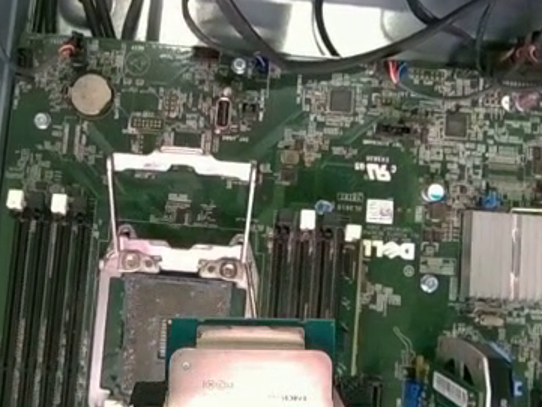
1. For this image, determine the depth of the spot at pixel (x=347, y=325).
[A] 6 inches [B] 11 inches
[B] 11 inches
2. Let me know the depth of the spot at pixel (x=310, y=183).
[A] 12 inches [B] 7 inches [C] 3 inches [D] 4 inches
[A] 12 inches
3. Need the closer of the spot at pixel (x=295, y=168) and the spot at pixel (x=168, y=382) to the camera.
[A] the spot at pixel (x=295, y=168) [B] the spot at pixel (x=168, y=382)
[B] the spot at pixel (x=168, y=382)
4. What's the depth to the spot at pixel (x=125, y=239)?
[A] 2 inches [B] 6 inches [C] 11 inches [D] 3 inches
[C] 11 inches
5. Distance of the spot at pixel (x=44, y=101) from the lens?
[A] 5 inches [B] 11 inches
[B] 11 inches
6. How much distance separates the camera from the spot at pixel (x=156, y=347)?
[A] 11 inches [B] 7 inches [C] 4 inches
[A] 11 inches
